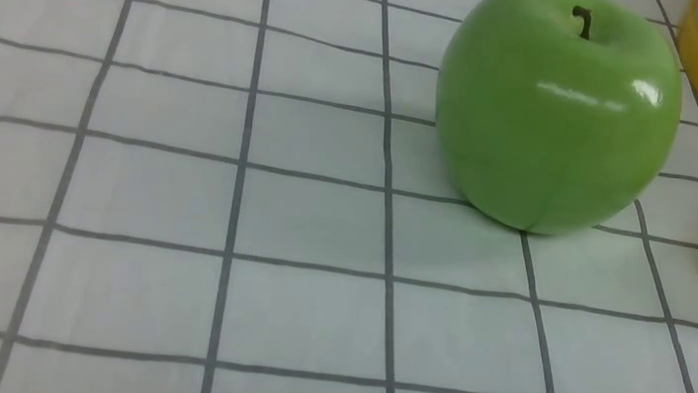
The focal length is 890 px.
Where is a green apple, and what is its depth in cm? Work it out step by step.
Position in the image: (559, 73)
Edges: (497, 220), (607, 0)
Size in the image = sqrt((607 - 497)**2 + (220 - 0)**2) = 246 px
True size ~ 7.7 cm
Distance from the camera = focal length * true size / size in the image = 890 * 7.7 / 246 = 27.9 cm
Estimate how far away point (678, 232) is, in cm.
33.1
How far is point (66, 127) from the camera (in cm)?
27.6
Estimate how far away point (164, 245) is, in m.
0.26
